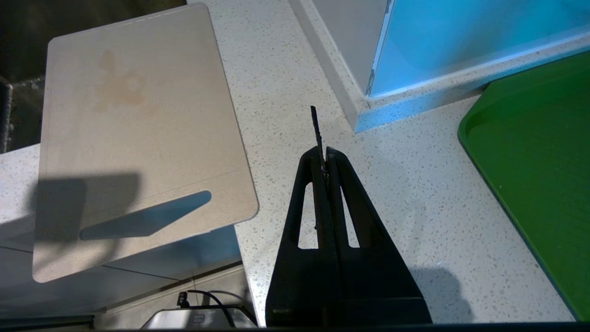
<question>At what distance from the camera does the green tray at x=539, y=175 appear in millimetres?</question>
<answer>342 mm</answer>
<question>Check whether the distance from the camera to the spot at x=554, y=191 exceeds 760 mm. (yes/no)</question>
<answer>no</answer>
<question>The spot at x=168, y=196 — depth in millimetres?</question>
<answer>344 mm</answer>
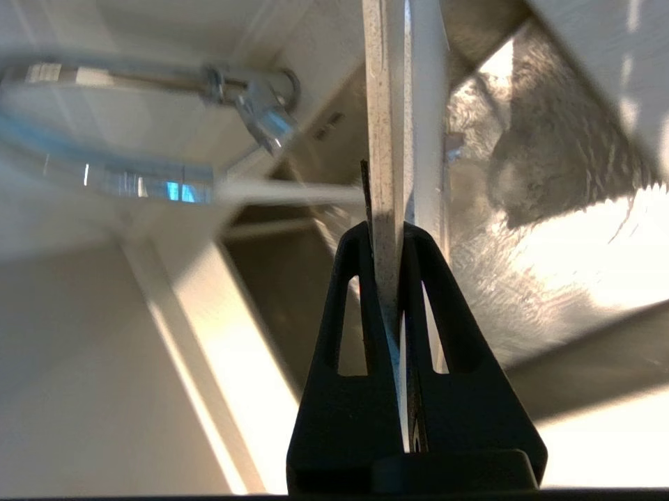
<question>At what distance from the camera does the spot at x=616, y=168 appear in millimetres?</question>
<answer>350 mm</answer>
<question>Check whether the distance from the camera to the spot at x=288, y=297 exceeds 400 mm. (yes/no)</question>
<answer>yes</answer>
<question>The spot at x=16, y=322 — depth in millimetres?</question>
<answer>692 mm</answer>
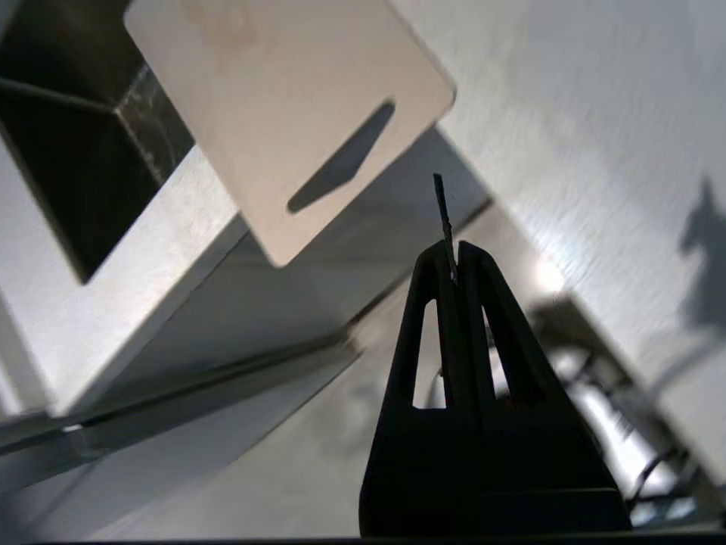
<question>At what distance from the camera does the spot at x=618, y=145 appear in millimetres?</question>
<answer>351 mm</answer>
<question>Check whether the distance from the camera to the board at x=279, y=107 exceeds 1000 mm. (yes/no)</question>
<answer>no</answer>
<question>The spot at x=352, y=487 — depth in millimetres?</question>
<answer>1427 mm</answer>
